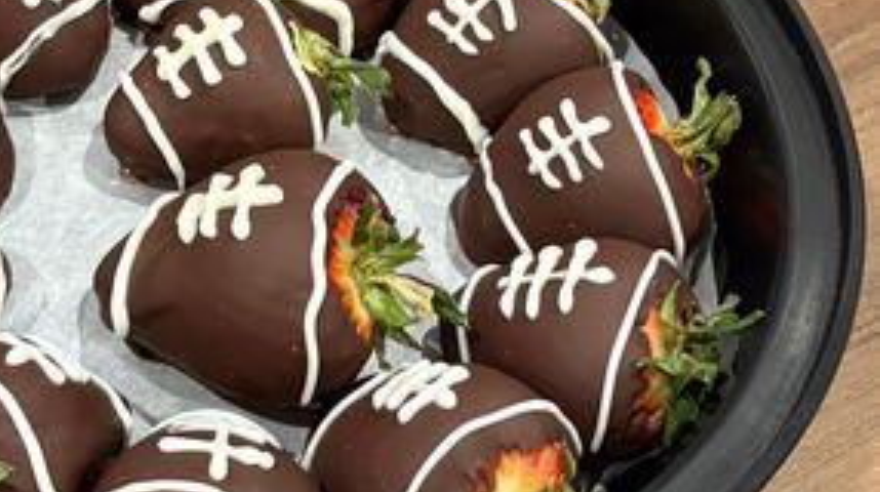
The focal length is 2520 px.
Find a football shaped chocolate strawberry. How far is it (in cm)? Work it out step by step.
Location: (266, 281)
Opposite edges: (96, 293), (441, 293)
Size in the image = 441 - 96 = 345 px
Actual size ≈ 5.6 cm
Depth = focal length × actual size / size in the image = 2520 × 5.6 / 345 = 40.9 cm
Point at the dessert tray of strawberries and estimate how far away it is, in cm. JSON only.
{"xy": [180, 189], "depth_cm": 44.8}
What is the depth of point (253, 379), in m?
0.414
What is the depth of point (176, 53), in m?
0.439
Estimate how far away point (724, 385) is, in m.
0.406
